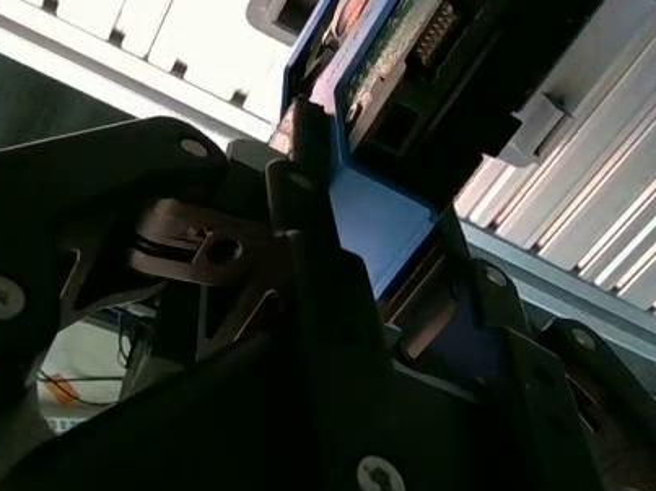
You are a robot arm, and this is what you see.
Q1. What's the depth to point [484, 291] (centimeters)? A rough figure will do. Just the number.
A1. 12

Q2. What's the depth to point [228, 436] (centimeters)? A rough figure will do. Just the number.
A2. 7

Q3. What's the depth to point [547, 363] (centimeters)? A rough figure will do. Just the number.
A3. 10

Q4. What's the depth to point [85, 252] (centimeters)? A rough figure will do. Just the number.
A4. 9

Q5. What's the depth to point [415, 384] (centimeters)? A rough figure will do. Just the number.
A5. 9

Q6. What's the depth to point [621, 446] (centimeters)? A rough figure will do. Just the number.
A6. 11

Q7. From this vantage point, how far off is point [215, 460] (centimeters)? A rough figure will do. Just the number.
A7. 7

